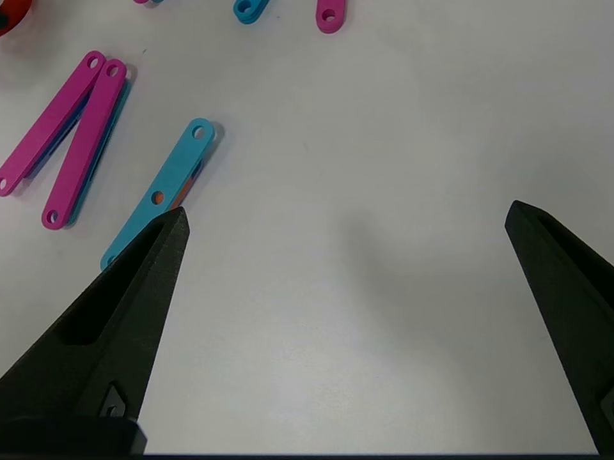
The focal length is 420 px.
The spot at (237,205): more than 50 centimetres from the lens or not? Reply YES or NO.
NO
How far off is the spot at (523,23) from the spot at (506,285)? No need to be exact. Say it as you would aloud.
Sixteen centimetres
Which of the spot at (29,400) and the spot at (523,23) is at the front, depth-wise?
The spot at (29,400)
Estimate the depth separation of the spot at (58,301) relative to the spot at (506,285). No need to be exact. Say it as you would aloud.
Seven centimetres
